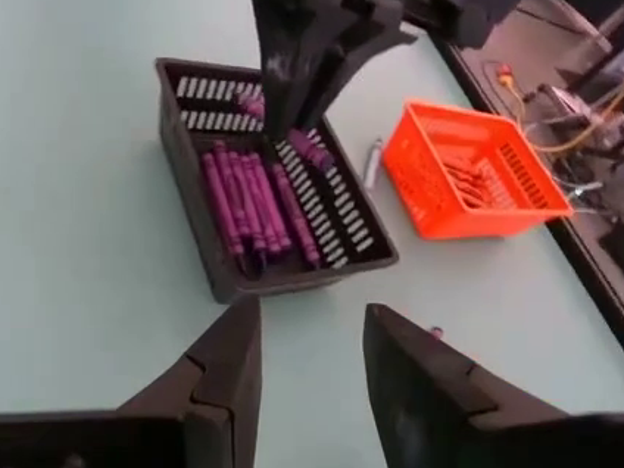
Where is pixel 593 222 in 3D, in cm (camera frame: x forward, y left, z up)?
(273.9, -154.8, 6.1)

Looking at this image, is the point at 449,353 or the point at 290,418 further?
the point at 290,418

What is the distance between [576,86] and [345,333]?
3.87 m

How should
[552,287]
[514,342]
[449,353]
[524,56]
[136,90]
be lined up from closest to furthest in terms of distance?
[449,353] < [136,90] < [514,342] < [552,287] < [524,56]

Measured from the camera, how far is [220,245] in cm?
24.3

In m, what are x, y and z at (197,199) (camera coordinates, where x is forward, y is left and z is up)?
(0.260, 0.063, 0.019)

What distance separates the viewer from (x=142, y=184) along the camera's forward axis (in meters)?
0.28

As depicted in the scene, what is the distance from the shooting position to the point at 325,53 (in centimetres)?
23.8

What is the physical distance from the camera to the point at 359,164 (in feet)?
1.35

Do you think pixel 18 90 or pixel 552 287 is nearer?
pixel 18 90

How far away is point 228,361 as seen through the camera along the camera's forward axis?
73mm

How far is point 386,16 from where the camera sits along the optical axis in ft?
0.77

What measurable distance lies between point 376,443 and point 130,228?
18.1 centimetres

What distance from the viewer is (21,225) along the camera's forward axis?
230 mm

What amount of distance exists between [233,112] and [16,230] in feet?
0.52

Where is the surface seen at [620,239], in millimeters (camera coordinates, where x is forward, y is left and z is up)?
(2634, -1625, -28)

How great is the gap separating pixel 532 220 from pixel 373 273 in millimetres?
172

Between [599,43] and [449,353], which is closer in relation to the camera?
[449,353]

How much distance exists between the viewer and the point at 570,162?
120.21 inches

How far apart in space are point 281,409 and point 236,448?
186 millimetres

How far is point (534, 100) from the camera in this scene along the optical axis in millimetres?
3246

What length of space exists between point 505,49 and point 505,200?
11.286 ft

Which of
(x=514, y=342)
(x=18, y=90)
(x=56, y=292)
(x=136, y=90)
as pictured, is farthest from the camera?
(x=514, y=342)
